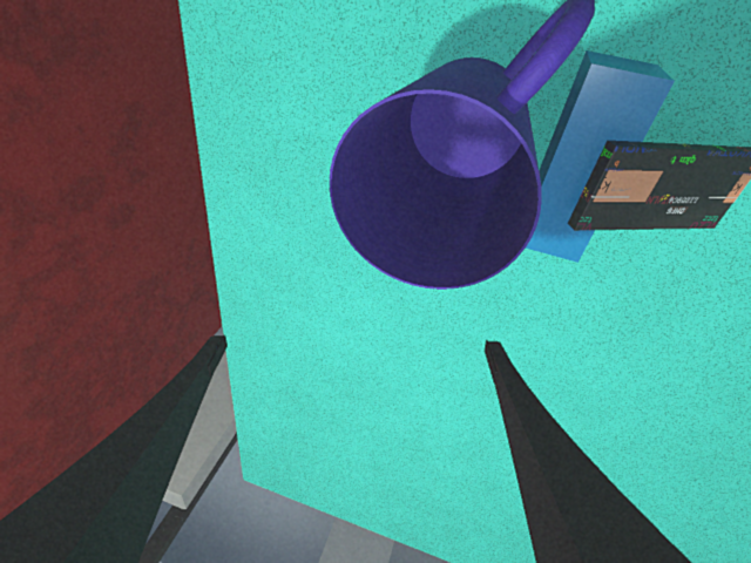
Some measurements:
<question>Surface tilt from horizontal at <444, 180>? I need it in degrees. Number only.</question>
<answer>85</answer>
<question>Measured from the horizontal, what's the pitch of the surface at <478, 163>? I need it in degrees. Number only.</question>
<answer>0</answer>
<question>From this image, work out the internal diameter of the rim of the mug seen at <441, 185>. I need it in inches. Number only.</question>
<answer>3.3</answer>
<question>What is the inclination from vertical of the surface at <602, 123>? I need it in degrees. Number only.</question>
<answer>90</answer>
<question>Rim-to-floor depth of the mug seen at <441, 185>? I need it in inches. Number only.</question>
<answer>4.3</answer>
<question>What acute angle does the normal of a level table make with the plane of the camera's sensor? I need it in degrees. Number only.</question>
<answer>50</answer>
